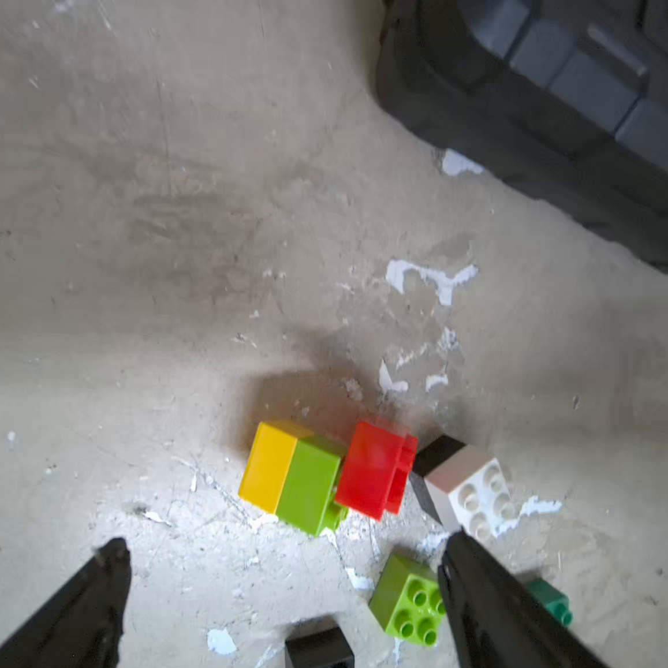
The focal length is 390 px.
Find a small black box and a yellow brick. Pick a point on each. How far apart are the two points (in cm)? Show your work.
Small black box: pixel (317, 655), depth ≈ 19.6 cm
Yellow brick: pixel (279, 434), depth ≈ 16.6 cm
Difference across the image ≈ 11.3 cm
Depth difference = 19.6 − 16.6 = 3.0 cm
Distance = √(difference across the image² + depth difference²) = √(11.3² + 3.0²) = 11.7 cm
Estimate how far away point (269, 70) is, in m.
0.186
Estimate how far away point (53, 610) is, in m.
0.070
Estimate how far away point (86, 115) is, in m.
0.164
